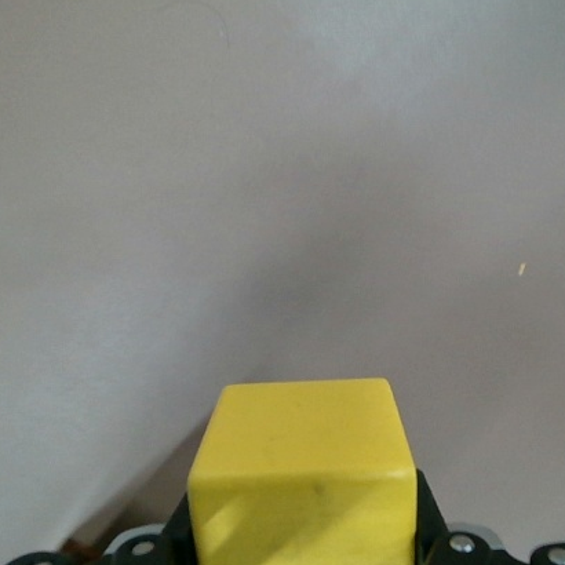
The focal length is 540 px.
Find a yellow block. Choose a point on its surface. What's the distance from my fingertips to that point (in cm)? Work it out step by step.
Where the fingertips would meet: at (311, 492), depth: about 16.4 cm
Yellow block: at (302, 485), depth: about 11.4 cm
Forward = object depth - fingertip depth = 11.4 - 16.4 = -5.0 cm
Right of the fingertips: about 0.1 cm
Down from the fingertips: about -2.0 cm
Straight-line distance = sqrt(forward^2 + right^2 + down^2) = sqrt((-5.0)^2 + 0.1^2 + (-2.0)^2) = 5.4 cm
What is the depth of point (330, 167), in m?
0.42
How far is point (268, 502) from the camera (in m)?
0.11
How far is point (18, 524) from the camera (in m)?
0.54
